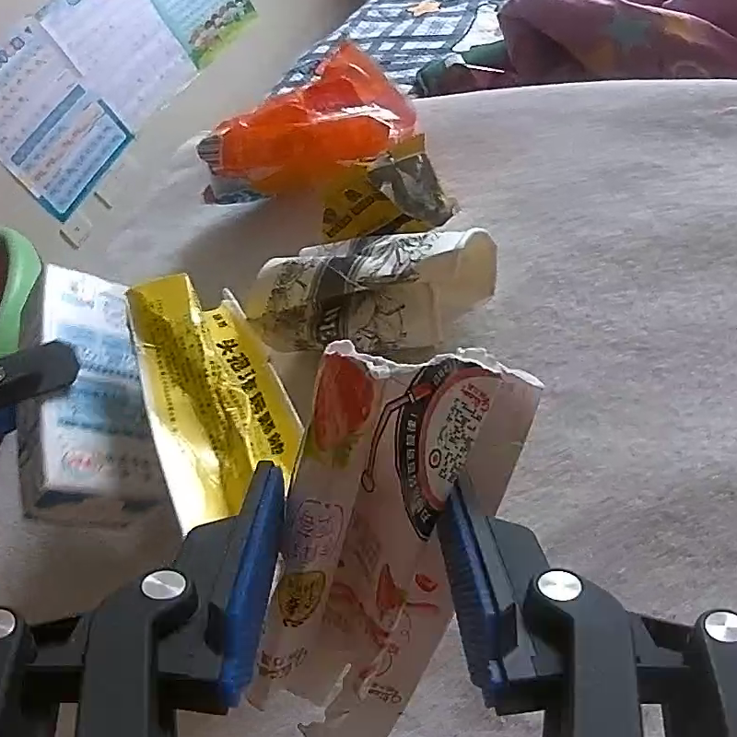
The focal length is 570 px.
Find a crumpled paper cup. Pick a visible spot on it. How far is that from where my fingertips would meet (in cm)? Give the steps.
Where the fingertips would meet: at (362, 498), depth ≈ 12.9 cm
Crumpled paper cup: at (376, 291), depth ≈ 21.1 cm
Ahead = object depth − fingertip depth = 21.1 − 12.9 = 8.2 cm
Right of the fingertips ≈ 0.6 cm
Down from the fingertips ≈ -5.5 cm
Distance = √(ahead² + right² + down²) = √(8.2² + 0.6² + (-5.5)²) = 9.9 cm
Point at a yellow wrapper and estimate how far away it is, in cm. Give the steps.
Pixel: (215, 402)
Edges: (148, 412), (275, 371)
Apparent span = √((275 − 148)² + (412 − 371)²) = 133 px
Real span ≈ 4.7 cm
Depth = focal length × real span ÷ apparent span = 570 × 4.7 ÷ 133 = 20.1 cm
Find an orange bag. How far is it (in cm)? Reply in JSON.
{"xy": [311, 134], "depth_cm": 28.4}
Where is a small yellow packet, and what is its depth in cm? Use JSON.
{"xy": [376, 199], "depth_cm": 24.9}
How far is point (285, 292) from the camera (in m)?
0.218
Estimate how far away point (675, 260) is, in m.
0.197
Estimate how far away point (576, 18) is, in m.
0.647
